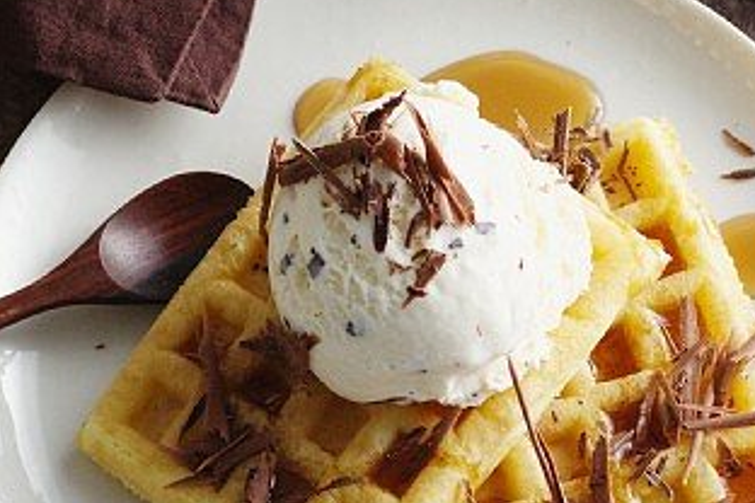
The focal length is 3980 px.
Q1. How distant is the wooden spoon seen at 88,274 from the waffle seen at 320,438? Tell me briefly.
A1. It comes to 6.9 cm.

